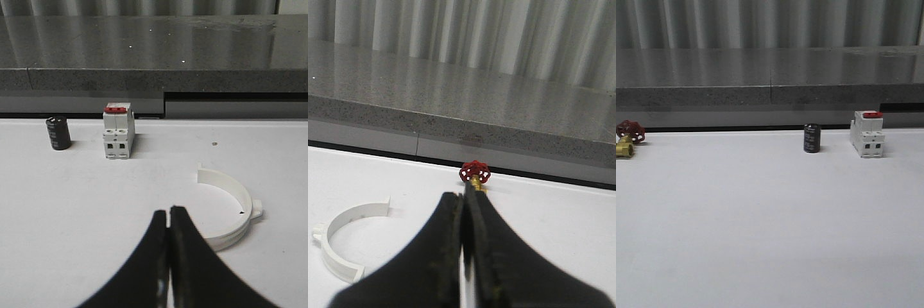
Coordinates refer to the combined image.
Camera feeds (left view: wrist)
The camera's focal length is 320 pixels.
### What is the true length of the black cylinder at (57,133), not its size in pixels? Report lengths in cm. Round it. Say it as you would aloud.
five centimetres

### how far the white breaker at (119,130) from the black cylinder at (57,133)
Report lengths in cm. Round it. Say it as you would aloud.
ten centimetres

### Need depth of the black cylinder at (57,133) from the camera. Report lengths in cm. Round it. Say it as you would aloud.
forty-eight centimetres

